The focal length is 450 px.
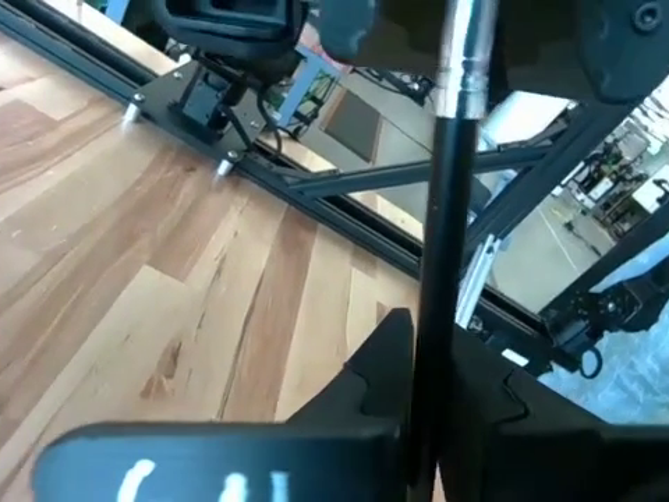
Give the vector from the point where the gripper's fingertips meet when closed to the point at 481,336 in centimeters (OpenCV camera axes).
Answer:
(19.5, 10.6, 53.7)

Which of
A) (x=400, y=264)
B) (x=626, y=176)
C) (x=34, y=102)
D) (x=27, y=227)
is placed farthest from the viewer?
(x=626, y=176)

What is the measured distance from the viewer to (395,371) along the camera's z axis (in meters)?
0.071

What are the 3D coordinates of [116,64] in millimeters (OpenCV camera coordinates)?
(-244, -210, 536)

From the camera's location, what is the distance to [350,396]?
2.50 inches

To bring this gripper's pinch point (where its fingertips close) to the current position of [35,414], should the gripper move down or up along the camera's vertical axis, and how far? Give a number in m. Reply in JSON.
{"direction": "down", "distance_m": 0.067}

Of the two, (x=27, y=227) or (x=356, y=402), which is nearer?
(x=356, y=402)

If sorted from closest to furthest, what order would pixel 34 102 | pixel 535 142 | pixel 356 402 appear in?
pixel 356 402
pixel 34 102
pixel 535 142

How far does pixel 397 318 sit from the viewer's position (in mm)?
98

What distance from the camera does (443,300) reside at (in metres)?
0.077

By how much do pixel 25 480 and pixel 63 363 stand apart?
2.64 inches

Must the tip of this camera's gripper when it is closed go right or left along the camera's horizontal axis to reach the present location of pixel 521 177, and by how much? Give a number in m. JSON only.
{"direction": "right", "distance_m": 0.202}

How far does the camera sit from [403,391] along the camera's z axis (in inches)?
2.57

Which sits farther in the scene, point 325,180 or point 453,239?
point 325,180

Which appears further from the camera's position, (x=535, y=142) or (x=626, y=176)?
(x=626, y=176)

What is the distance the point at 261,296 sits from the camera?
16.30 inches

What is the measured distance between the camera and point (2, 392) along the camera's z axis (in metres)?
0.253

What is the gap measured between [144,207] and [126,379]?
17.3 centimetres

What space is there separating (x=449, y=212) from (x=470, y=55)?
24 mm

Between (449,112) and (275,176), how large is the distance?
492mm

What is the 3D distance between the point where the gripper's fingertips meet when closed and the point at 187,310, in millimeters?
284

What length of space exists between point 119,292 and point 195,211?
13.3 centimetres

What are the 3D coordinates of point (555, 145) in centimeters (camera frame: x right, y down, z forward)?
(25.0, -11.9, 48.7)

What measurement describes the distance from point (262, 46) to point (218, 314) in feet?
0.878

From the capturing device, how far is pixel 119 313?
32.5 centimetres

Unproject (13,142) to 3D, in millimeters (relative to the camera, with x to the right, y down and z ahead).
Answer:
(-253, -86, 385)

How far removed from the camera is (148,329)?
0.327m
